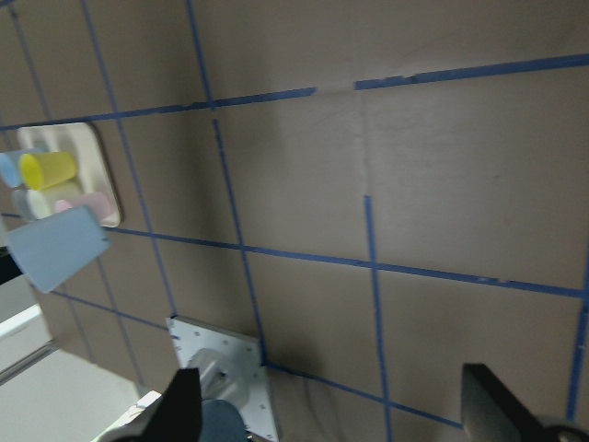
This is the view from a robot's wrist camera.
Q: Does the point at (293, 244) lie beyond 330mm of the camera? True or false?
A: true
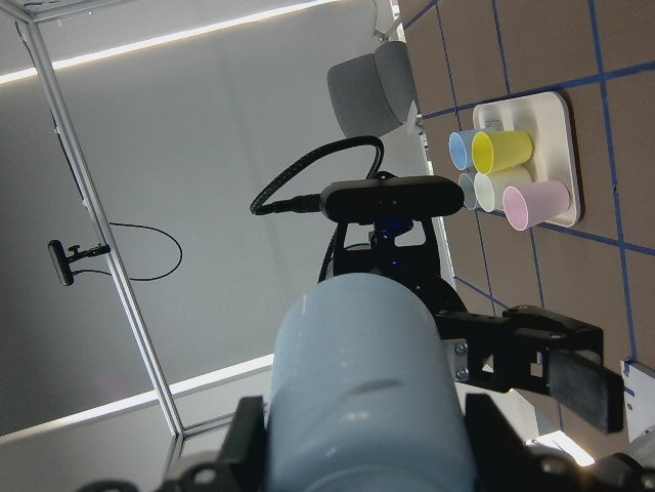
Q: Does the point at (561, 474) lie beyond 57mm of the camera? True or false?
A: true
